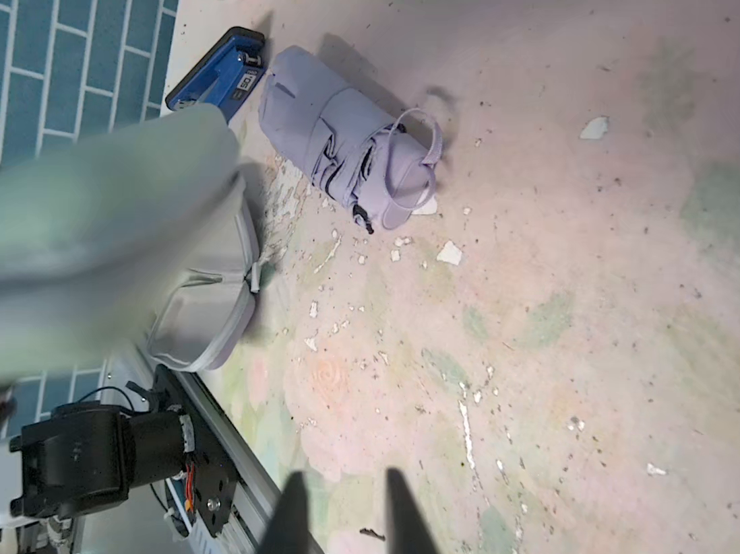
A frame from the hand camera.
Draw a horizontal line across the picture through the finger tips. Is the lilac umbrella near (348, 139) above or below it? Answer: above
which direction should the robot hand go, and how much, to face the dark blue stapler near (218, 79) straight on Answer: 116 millimeters to the left; 13 millimeters up
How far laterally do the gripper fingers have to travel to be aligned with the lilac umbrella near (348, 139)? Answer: 6 millimeters to the right
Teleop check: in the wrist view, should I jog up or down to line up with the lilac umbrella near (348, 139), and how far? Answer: 7 millimeters up
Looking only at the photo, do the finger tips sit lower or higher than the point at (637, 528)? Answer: higher
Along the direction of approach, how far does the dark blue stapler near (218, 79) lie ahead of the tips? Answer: 390 millimeters
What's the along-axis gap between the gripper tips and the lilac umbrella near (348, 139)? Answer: 216 millimeters
